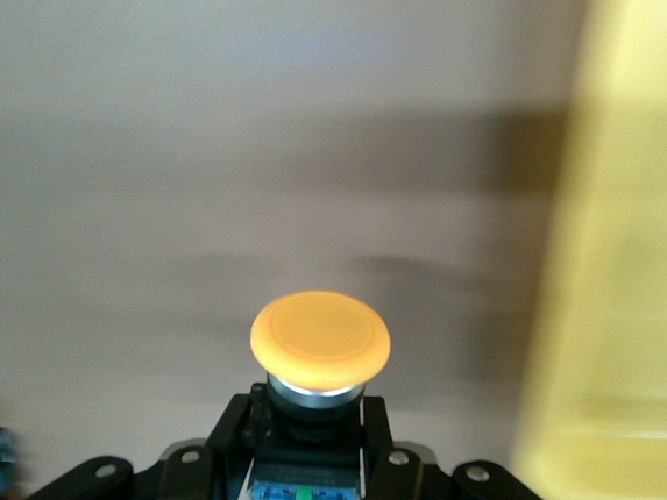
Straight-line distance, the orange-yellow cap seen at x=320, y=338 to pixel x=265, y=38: 10.9 centimetres.
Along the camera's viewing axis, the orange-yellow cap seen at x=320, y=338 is 12.6 centimetres out.
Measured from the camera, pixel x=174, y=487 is 10.4 centimetres away.
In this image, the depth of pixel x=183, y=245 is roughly 19.8 centimetres.
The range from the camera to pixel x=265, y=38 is 16.2 centimetres.
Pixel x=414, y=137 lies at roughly 17.2 centimetres from the camera.
